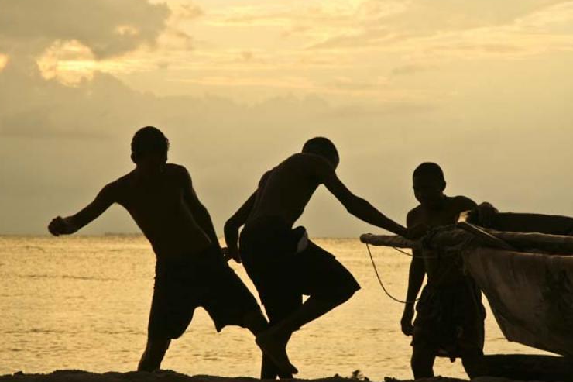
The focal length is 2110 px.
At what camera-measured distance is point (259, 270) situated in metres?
13.6

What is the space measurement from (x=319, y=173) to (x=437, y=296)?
128cm

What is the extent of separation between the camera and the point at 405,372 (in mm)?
31235

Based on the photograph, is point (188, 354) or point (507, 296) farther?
point (188, 354)

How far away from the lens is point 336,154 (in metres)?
14.1

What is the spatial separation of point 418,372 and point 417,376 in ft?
0.29

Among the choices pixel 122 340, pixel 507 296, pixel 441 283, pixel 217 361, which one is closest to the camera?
pixel 507 296

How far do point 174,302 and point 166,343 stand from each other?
33cm

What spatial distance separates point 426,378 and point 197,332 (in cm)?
2964

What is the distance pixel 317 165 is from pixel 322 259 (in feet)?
2.01

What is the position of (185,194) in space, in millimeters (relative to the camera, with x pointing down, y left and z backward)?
(21, 669, -13943)

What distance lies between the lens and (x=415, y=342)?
1413 cm

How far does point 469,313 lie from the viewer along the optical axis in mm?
14018

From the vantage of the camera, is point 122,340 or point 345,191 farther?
point 122,340

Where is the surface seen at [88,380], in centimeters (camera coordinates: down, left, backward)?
(111, 116, -1231)

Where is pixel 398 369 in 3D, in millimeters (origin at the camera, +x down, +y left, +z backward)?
(2719, -1708, -32157)

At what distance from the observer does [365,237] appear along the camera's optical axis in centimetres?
1499

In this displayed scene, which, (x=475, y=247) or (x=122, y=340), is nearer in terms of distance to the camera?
(x=475, y=247)

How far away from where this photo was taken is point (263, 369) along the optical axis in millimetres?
14317

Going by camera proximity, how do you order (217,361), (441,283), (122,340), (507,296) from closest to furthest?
(507,296) → (441,283) → (217,361) → (122,340)

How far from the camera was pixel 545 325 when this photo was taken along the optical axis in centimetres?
1150

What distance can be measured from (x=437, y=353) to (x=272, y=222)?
1.63 meters

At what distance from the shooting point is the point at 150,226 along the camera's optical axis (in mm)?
13739
